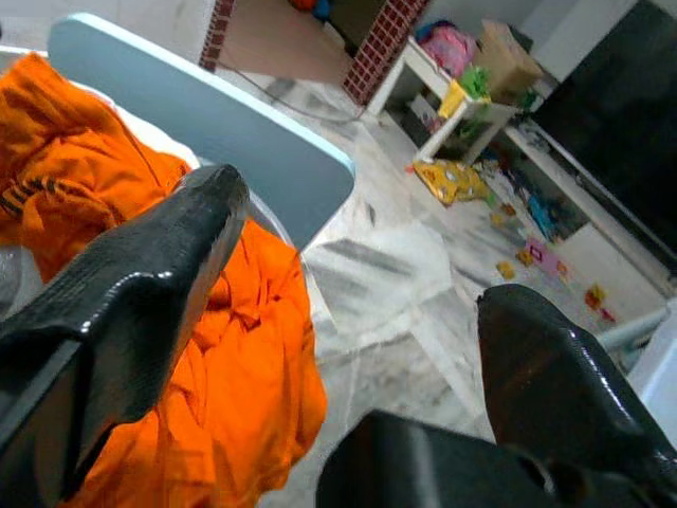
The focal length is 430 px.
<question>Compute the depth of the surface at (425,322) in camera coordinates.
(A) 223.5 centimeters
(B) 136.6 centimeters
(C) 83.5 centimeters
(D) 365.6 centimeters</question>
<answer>(B) 136.6 centimeters</answer>
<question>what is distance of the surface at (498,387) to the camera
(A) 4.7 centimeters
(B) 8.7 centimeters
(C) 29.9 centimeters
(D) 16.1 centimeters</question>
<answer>(B) 8.7 centimeters</answer>
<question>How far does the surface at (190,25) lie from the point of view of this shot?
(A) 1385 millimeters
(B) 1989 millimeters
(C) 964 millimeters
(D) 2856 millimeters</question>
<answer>(A) 1385 millimeters</answer>
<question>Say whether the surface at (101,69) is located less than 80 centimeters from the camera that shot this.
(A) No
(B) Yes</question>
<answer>(B) Yes</answer>
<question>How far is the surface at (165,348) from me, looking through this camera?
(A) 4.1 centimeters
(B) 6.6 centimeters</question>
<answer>(B) 6.6 centimeters</answer>
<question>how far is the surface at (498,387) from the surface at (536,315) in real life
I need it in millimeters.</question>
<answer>17 millimeters</answer>
